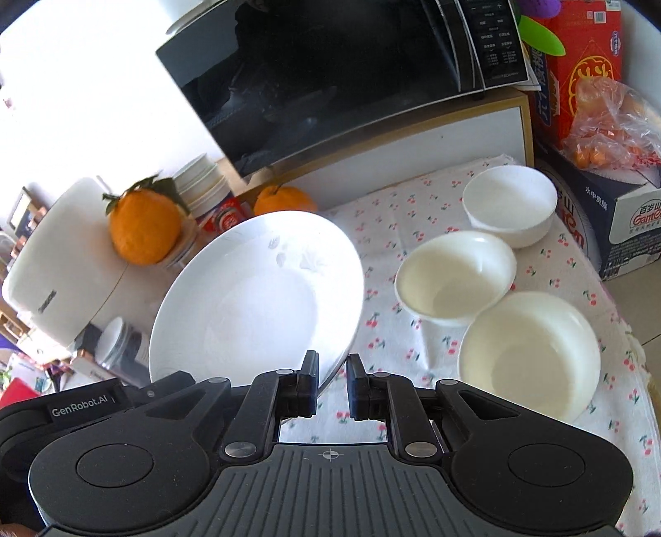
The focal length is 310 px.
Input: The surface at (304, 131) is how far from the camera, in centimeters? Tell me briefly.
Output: The distance from the camera to the surface at (304, 131) is 36.8 centimeters.
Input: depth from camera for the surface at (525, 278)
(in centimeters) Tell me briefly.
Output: The camera sees the surface at (525, 278) at a depth of 26.8 centimeters.
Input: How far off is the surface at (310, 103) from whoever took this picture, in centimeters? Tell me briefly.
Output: The estimated depth of the surface at (310, 103) from the camera is 34.0 centimeters.
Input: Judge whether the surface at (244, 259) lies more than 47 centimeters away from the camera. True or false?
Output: false
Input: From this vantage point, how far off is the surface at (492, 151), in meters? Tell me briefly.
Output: Seen from the camera, the surface at (492, 151) lies at a depth of 0.413 meters.
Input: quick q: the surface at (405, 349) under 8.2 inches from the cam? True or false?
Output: false
